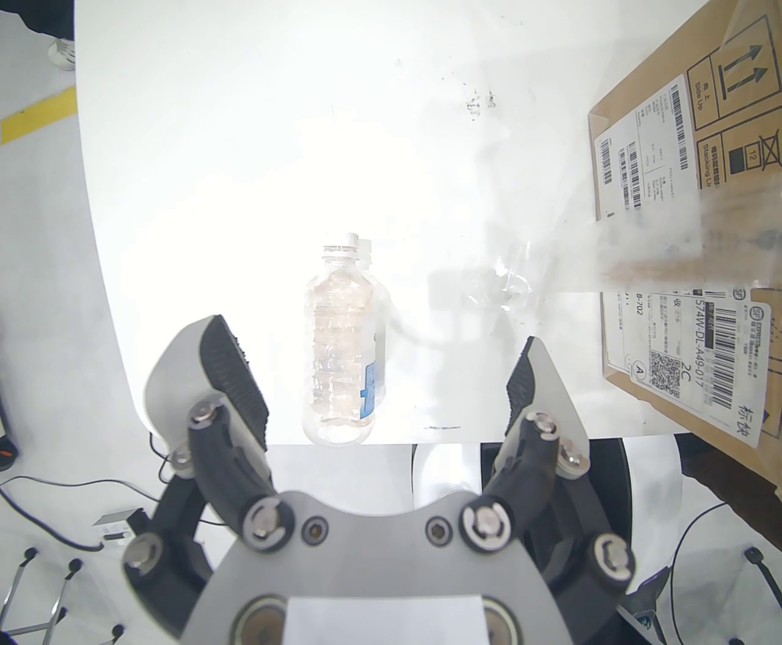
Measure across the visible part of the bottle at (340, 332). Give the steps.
Actual size ≈ 17.2 cm
Edges: (338, 444), (342, 236)
Apparent size = sqrt((342 - 338)^2 + (444 - 236)^2) = 208 px
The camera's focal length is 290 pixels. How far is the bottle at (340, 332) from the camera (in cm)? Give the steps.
Distance = focal length * actual size / apparent size = 290 * 17.2 / 208 = 24.0 cm
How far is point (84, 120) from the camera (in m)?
0.282
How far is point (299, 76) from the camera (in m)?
0.252
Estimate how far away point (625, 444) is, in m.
0.563
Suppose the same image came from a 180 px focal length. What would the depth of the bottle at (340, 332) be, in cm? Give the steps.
Distance = focal length * actual size / apparent size = 180 * 17.2 / 208 = 14.9 cm
